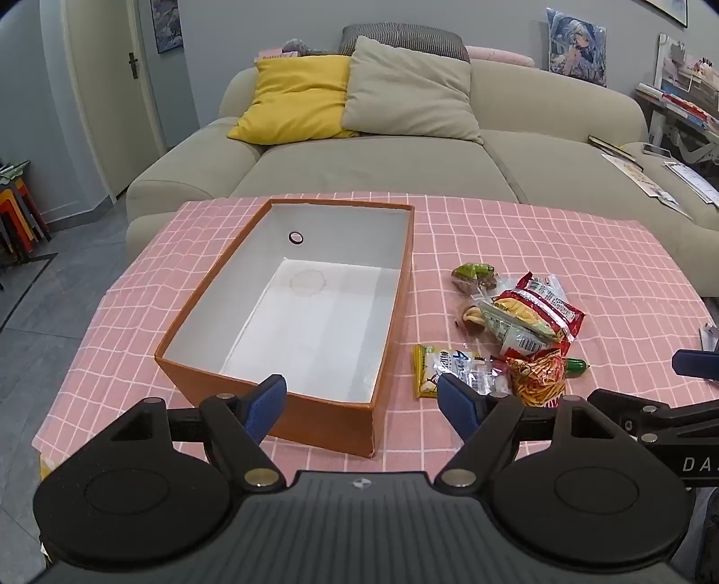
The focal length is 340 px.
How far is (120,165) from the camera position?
75.39 inches

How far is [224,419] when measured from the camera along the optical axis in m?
0.080

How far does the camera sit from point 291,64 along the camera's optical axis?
981mm

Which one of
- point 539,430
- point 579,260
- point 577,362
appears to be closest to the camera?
point 539,430

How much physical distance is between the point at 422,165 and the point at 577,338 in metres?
0.583

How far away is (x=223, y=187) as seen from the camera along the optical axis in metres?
0.807

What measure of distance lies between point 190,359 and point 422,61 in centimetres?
115.1

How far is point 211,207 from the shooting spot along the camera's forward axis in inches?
28.22

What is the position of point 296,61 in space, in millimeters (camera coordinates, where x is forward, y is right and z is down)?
(981, -236, -873)

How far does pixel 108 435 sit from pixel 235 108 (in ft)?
4.581

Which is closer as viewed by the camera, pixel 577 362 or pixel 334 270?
pixel 577 362

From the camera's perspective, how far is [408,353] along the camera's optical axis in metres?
0.406

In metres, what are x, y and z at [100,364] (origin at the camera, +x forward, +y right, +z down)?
(0.399, -0.405, 0.099)

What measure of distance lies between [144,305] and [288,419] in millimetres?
377

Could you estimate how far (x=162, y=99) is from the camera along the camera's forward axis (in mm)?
2099

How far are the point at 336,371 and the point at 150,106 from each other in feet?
9.846

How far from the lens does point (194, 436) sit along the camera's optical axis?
0.281 feet

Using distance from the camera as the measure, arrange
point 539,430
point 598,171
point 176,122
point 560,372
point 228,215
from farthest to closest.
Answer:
point 176,122
point 598,171
point 228,215
point 560,372
point 539,430

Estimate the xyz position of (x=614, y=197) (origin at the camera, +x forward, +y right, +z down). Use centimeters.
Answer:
(69.9, 70.1, -28.5)

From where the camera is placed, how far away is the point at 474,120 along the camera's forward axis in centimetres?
96.0

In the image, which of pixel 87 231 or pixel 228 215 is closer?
pixel 228 215

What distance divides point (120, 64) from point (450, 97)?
2541 mm

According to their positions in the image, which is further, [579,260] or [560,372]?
[579,260]
